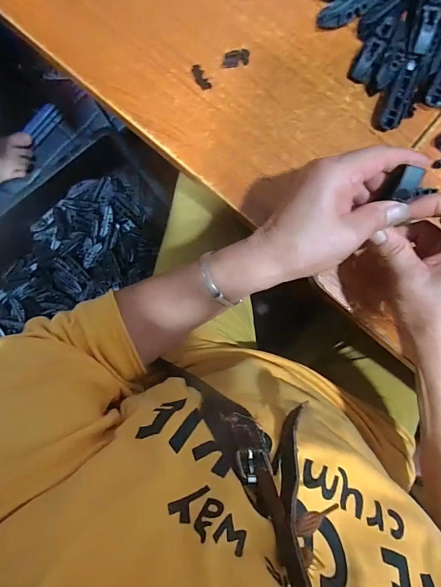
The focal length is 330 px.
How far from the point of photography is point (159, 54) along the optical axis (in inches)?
14.72

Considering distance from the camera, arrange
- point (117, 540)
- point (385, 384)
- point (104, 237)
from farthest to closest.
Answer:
point (104, 237) → point (385, 384) → point (117, 540)

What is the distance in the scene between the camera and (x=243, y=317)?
1.627 ft

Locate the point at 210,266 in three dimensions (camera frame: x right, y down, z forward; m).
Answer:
(-0.008, -0.021, 0.262)

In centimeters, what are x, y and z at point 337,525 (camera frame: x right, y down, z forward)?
(7.9, 15.5, 22.0)

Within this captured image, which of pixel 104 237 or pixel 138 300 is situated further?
pixel 104 237

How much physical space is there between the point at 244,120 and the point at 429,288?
0.829ft

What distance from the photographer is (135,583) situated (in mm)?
138

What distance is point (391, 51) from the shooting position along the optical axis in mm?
339

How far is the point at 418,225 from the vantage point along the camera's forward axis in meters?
0.309

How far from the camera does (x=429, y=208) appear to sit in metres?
0.268

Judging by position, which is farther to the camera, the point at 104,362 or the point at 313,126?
the point at 313,126

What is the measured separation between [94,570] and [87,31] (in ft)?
1.593

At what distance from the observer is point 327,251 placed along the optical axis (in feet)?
0.790

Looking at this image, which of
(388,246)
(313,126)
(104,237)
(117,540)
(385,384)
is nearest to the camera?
(117,540)

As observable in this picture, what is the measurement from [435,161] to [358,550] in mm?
362

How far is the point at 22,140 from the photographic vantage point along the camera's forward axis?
2.198 feet

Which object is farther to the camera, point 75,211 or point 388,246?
point 75,211

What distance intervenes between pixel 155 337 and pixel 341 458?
0.179 metres

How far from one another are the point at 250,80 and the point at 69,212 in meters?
0.525

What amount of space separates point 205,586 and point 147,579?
2.7 centimetres

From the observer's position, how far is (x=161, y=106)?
370mm

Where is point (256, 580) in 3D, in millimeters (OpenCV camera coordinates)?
(17, 136, 157)
